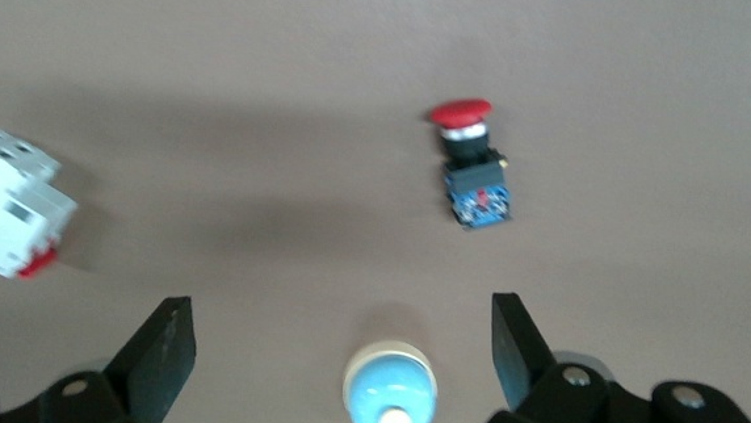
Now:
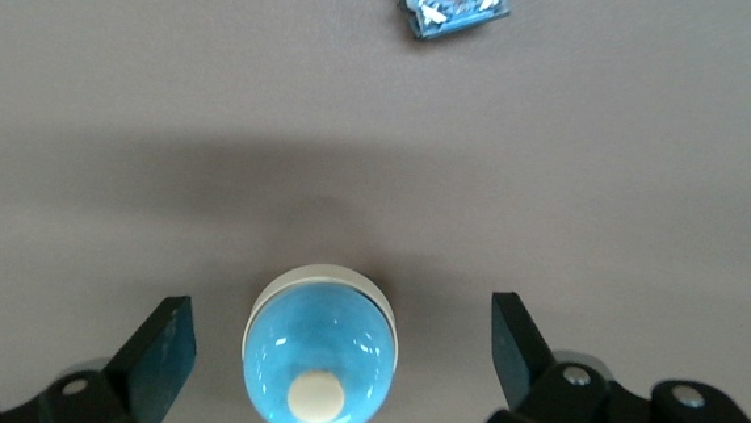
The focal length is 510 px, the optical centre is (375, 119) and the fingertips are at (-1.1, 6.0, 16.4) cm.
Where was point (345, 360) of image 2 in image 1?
[409, 402]
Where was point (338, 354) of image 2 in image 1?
[403, 398]
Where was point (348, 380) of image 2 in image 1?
[409, 412]
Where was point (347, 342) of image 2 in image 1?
[407, 390]
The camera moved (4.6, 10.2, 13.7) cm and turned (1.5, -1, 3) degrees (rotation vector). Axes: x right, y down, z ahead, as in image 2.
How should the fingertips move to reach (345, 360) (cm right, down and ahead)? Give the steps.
In image 1: (409, 402)
Lens distortion: small
With the camera's turn undone = (409, 402) rotated by (-1.5, 1, -3) degrees = (434, 418)
Disparity in x = 434 - 345 = 89 px
Pixels from centre = 434 - 375 = 59 px
Depth = (focal length * move right - pixels from centre * move ahead) / disparity = (510 * 4.6 - 59 * 13.7) / 89 = (2346 - 808.3) / 89 = 1537.7 / 89 = 17.3 cm
Right of the camera = (x - centre x) * depth / focal length = (345 - 375) * 17.3 / 510 = -1.0 cm
Down from the camera = (y - centre y) * depth / focal length = (360 - 119) * 17.3 / 510 = 8.2 cm
Offset = (right, down, depth) - fingertips = (-1.0, 8.2, 17.3) - (-1.1, 6.0, 16.4) = (0.1, 2.2, 0.9) cm
Between the fingers? no
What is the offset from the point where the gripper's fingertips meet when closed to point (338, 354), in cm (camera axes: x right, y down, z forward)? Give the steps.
In image 1: (403, 398)
Lens distortion: small
With the camera's turn undone = (403, 398) rotated by (-1.5, 1, -3) degrees = (428, 414)
Disparity in x = 428 - 338 = 90 px
Pixels from centre = 428 - 375 = 53 px
Depth = (focal length * move right - pixels from centre * move ahead) / disparity = (510 * 4.6 - 53 * 13.7) / 90 = (2346 - 726.1) / 90 = 1619.9 / 90 = 18.0 cm
Right of the camera = (x - centre x) * depth / focal length = (338 - 375) * 18.0 / 510 = -1.3 cm
Down from the camera = (y - centre y) * depth / focal length = (354 - 119) * 18.0 / 510 = 8.3 cm
Offset = (right, down, depth) - fingertips = (-1.3, 8.3, 18.0) - (-1.1, 6.0, 16.4) = (-0.2, 2.3, 1.6) cm
Between the fingers? no
